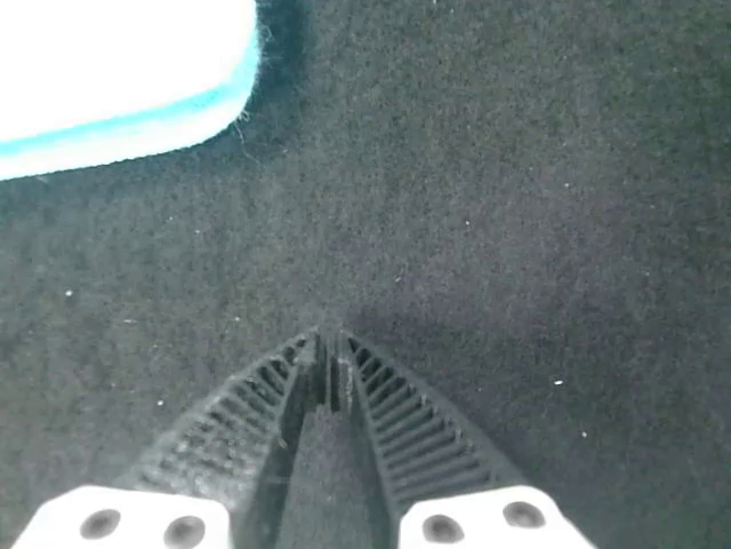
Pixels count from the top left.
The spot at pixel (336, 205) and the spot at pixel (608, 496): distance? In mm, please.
113
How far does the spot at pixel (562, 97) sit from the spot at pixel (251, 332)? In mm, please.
115
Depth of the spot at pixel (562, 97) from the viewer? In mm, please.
152
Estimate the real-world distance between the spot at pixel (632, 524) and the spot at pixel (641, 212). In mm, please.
87
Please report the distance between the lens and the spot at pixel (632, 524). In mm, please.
143
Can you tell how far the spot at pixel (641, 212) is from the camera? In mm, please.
148
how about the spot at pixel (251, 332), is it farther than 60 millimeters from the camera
yes
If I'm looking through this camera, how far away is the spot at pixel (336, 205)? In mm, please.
154
